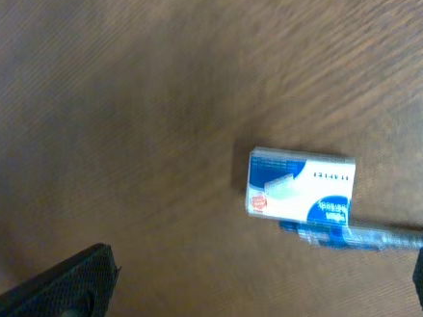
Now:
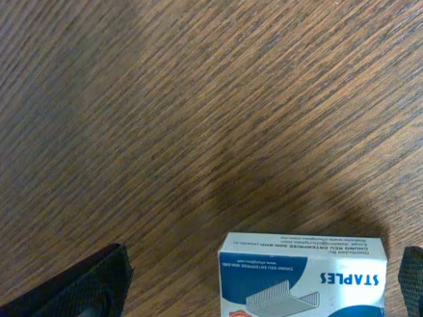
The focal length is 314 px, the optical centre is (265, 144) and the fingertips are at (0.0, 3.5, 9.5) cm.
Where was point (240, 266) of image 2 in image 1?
[263, 165]
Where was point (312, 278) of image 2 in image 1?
[307, 174]
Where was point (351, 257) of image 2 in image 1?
[334, 163]
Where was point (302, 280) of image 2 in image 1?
[301, 175]
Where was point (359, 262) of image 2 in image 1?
[339, 166]
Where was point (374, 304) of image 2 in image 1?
[345, 196]
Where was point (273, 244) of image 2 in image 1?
[285, 154]
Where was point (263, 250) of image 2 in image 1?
[279, 155]
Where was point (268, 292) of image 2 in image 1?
[279, 180]
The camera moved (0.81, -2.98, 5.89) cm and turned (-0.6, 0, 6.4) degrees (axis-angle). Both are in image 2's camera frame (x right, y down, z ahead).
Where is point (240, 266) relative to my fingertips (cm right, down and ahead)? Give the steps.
Match in image 1: (263, 165)
Lens distortion: small
Corrected for the turn = (263, 165) rotated by (0.6, 0, -6.4) degrees = (265, 162)
Disparity in y = 162 - 266 = -104 px
Pixels from centre = 162 - 144 = 18 px
Depth = (focal length × move down - pixels from centre × move ahead) / disparity = (314 × (-2.98) - 18 × 5.89) / (-104) = (-935.72 - 106.02) / (-104) = -1041.74 / (-104) = 10.0 cm
Right of the camera = (x - centre x) × depth / focal length = (240 - 265) × 10.0 / 314 = -0.8 cm
Down from the camera = (y - centre y) × depth / focal length = (266 - 144) × 10.0 / 314 = 3.9 cm
Offset = (right, down, depth) - fingertips = (-0.8, 3.9, 10.0) - (0.0, 3.5, 9.5) = (-0.8, 0.4, 0.5) cm
Between the fingers? yes
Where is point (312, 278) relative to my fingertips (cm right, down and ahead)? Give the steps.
Match in image 1: (307, 174)
Lens distortion: small
Corrected for the turn = (307, 174) rotated by (0.6, 0, -6.4) degrees = (310, 166)
Disparity in y = 166 - 278 = -112 px
Pixels from centre = 166 - 144 = 22 px
Depth = (focal length × move down - pixels from centre × move ahead) / disparity = (314 × (-2.98) - 22 × 5.89) / (-112) = (-935.72 - 129.58) / (-112) = -1065.3 / (-112) = 9.5 cm
Right of the camera = (x - centre x) × depth / focal length = (312 - 265) × 9.5 / 314 = 1.4 cm
Down from the camera = (y - centre y) × depth / focal length = (278 - 144) × 9.5 / 314 = 4.1 cm
Offset = (right, down, depth) - fingertips = (1.4, 4.1, 9.5) - (0.0, 3.5, 9.5) = (1.4, 0.6, 0.0) cm
Between the fingers? yes
